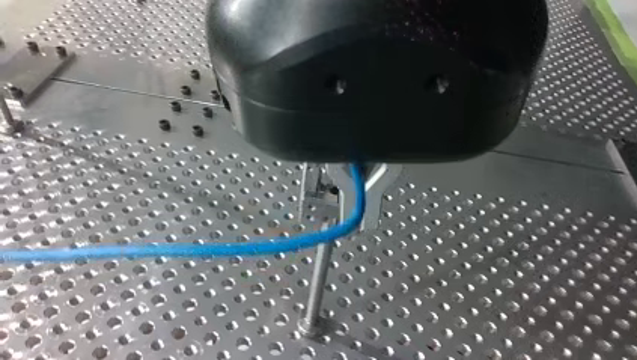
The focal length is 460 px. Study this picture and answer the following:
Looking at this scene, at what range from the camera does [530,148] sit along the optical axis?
465 mm

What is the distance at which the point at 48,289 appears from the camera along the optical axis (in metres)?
0.295

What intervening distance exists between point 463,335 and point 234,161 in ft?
0.756

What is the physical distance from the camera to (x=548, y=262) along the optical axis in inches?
14.02

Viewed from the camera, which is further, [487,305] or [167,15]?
[167,15]

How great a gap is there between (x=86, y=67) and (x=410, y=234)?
14.65 inches

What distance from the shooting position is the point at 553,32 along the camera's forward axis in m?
0.684

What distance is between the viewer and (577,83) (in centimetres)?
57.5

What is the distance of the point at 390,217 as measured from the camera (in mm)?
373

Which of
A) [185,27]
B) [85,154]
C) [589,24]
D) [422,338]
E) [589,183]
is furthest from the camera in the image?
[589,24]

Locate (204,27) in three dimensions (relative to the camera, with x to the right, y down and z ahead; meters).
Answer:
(-0.141, -0.188, 0.573)

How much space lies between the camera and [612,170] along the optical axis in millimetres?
454

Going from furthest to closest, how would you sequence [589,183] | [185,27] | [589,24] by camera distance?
[589,24] > [185,27] > [589,183]

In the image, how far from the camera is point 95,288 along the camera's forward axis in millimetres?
301

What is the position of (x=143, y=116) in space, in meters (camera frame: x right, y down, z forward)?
(-0.164, -0.059, 0.434)

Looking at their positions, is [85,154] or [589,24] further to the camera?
[589,24]

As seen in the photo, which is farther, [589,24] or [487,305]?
[589,24]

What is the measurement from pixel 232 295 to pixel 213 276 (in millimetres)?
21

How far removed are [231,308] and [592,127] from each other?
0.438 meters

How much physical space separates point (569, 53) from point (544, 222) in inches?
14.15

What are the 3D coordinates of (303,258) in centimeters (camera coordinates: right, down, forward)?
(-1.1, 5.7, 33.3)

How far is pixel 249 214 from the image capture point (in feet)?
1.180

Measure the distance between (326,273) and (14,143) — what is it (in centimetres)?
30.3
